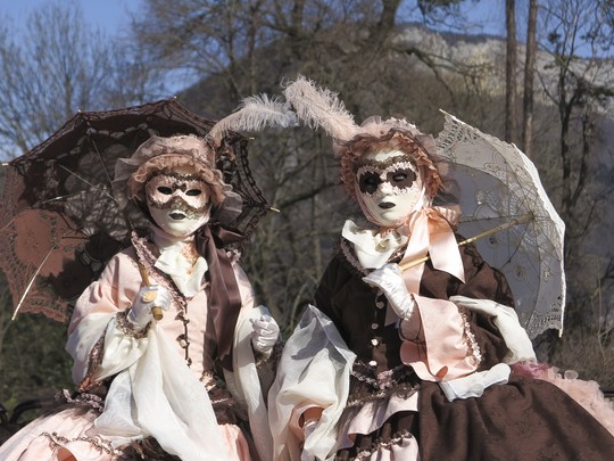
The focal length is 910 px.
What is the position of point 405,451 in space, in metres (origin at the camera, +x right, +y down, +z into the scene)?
(0.32, 0.72, 2.95)

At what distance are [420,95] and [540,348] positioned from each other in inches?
155

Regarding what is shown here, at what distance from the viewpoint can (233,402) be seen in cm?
354

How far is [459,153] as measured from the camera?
11.5 ft

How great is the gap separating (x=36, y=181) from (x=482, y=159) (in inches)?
72.7

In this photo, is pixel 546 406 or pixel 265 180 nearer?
pixel 546 406

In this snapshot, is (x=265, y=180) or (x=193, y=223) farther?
(x=265, y=180)

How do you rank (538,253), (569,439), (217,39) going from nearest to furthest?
(569,439), (538,253), (217,39)

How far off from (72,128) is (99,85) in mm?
9162

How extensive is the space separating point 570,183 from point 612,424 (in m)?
5.81

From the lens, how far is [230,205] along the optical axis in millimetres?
3752

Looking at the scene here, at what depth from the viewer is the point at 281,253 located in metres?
11.8

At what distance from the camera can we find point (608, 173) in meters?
9.05

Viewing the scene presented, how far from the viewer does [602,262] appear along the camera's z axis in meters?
8.87

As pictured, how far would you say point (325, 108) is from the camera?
3510 mm

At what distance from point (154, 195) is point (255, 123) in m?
0.48

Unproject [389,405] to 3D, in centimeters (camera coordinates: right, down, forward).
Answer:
(28, 60, 311)

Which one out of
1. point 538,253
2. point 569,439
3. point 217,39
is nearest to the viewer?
point 569,439

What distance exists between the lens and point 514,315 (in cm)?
330

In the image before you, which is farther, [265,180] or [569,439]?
[265,180]

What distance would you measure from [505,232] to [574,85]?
5669 millimetres

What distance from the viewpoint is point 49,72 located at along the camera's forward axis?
12.7m

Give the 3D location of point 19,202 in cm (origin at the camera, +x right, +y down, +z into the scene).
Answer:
(-121, -12, 383)
